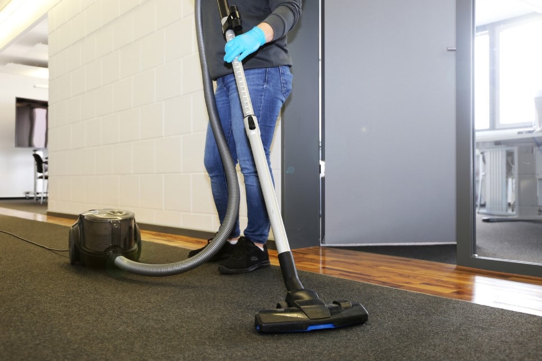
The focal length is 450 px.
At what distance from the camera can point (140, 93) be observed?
2887 millimetres

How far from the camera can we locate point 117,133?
3139 millimetres

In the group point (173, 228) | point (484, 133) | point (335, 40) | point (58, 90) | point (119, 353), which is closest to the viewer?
point (119, 353)

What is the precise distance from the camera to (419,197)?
2.28 m

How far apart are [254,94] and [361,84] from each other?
1039 millimetres

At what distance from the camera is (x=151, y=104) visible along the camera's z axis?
2.78m

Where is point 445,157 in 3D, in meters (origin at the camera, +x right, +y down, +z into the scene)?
(0.90, -0.12, 2.29)

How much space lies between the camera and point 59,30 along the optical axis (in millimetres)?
3889

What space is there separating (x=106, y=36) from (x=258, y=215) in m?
2.40

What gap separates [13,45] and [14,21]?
1214mm

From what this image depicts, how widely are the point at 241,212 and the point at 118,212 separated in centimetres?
80

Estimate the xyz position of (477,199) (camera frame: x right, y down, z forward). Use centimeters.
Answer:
(75, 7, 163)

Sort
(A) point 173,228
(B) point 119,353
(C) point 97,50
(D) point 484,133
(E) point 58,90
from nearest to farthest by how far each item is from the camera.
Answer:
(B) point 119,353
(D) point 484,133
(A) point 173,228
(C) point 97,50
(E) point 58,90

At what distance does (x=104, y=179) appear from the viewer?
130 inches

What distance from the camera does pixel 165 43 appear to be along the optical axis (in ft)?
8.68

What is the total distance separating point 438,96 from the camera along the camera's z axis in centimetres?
228

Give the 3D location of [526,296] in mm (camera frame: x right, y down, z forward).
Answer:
(689, 311, 1205)

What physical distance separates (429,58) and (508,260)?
3.84ft

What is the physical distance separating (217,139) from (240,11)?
41cm

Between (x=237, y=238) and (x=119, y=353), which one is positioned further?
(x=237, y=238)

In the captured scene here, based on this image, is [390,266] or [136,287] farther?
[390,266]

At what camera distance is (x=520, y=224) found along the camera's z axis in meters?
1.57

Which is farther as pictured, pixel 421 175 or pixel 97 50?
pixel 97 50
